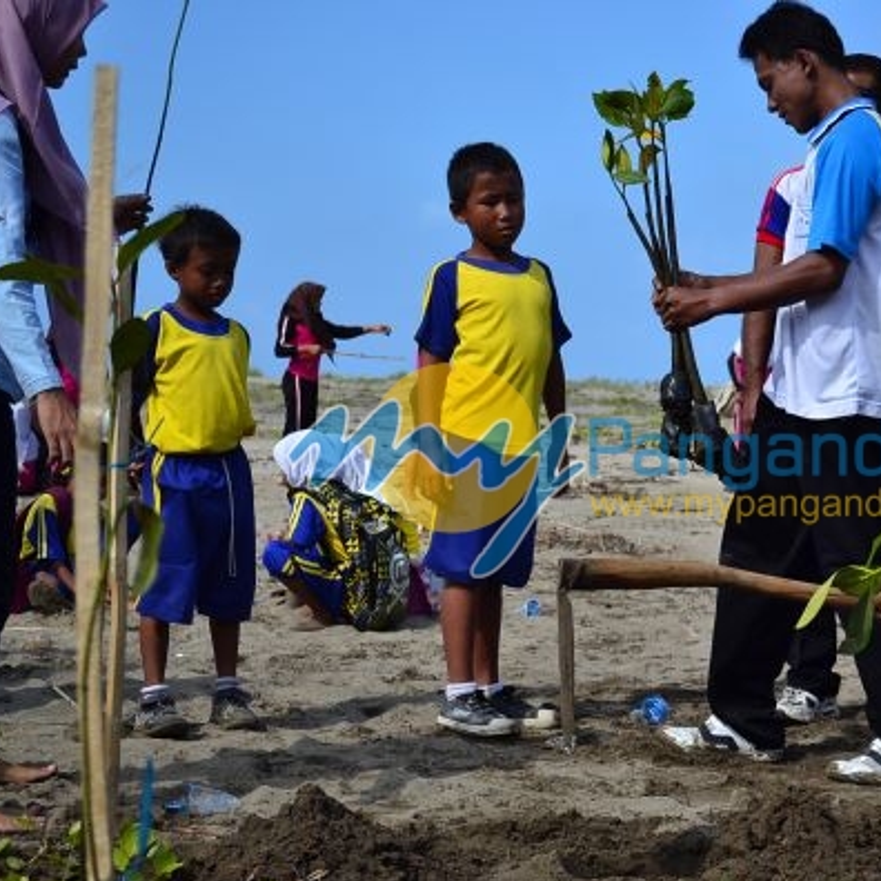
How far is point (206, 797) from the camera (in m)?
4.266
